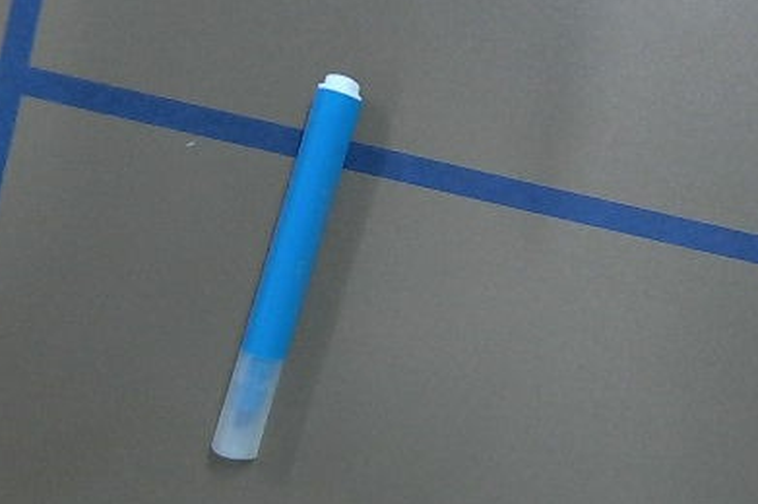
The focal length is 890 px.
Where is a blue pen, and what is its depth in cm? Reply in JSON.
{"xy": [334, 109], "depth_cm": 29.9}
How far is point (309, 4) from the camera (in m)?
0.310
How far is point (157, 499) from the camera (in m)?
0.311
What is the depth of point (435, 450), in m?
0.315
